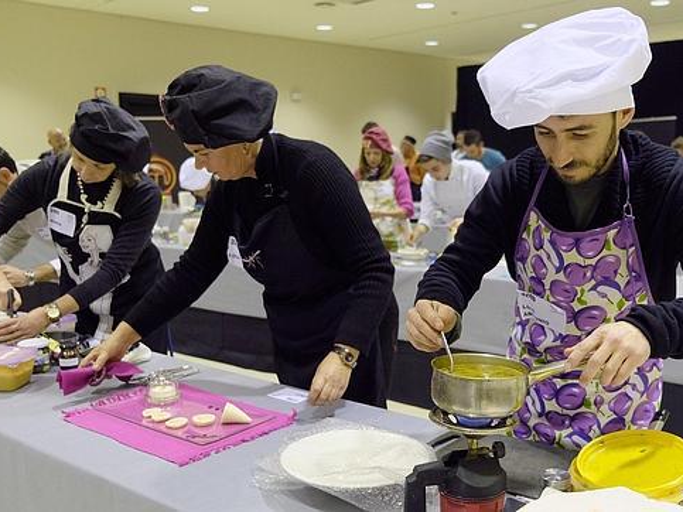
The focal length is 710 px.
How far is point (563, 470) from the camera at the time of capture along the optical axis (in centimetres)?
108

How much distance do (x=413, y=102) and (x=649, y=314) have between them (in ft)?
34.6

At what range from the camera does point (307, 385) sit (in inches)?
66.5

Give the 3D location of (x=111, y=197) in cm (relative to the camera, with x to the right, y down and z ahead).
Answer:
(-63, -16, 198)

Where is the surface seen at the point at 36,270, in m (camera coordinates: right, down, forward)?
(-0.97, 0.05, 2.30)

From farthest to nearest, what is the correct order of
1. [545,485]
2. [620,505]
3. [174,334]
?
[174,334]
[545,485]
[620,505]

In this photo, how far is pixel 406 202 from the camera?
458cm

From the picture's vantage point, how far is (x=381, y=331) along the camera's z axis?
174cm

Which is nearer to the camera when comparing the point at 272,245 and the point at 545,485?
the point at 545,485

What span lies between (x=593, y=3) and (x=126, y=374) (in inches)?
247

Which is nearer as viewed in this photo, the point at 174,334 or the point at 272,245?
the point at 272,245

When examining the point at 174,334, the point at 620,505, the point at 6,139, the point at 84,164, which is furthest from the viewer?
the point at 6,139

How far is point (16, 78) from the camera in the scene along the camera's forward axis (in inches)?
276

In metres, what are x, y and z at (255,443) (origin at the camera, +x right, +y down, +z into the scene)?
(-0.15, 0.33, 1.26)

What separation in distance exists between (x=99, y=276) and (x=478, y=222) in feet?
3.41

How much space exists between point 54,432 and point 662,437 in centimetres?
104

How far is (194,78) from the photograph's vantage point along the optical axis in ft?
4.48

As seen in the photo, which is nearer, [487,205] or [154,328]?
[487,205]

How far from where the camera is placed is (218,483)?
1103mm

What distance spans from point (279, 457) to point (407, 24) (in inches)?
299

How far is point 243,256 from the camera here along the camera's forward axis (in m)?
1.63

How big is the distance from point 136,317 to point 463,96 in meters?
10.8

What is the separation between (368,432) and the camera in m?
1.21
